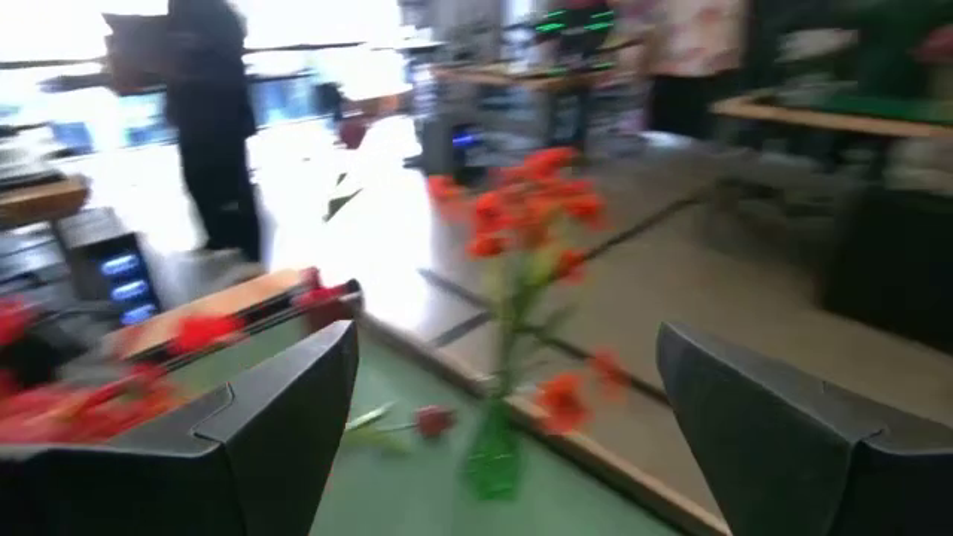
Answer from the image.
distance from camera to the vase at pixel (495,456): 18.6 in
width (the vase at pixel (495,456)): 1.9 in
